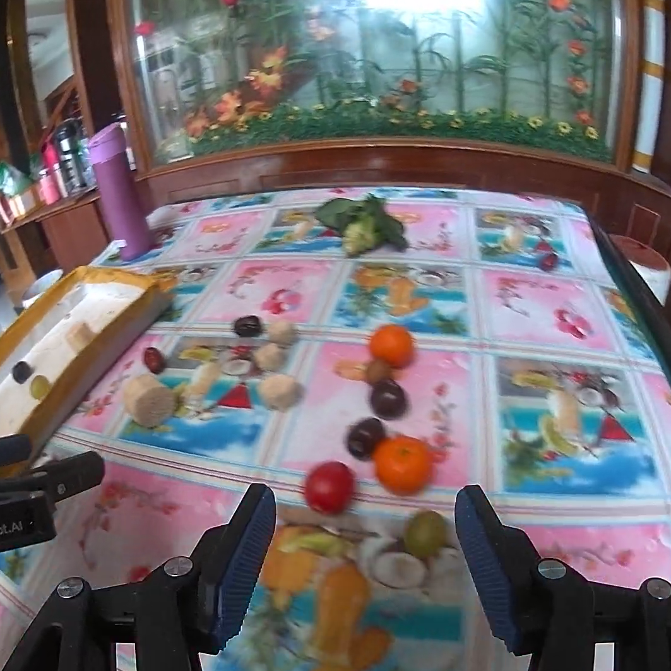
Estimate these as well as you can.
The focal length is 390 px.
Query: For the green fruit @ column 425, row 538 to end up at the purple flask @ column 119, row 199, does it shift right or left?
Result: left
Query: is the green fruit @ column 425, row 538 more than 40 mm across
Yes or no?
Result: no
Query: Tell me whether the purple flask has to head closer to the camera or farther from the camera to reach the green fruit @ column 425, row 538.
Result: closer
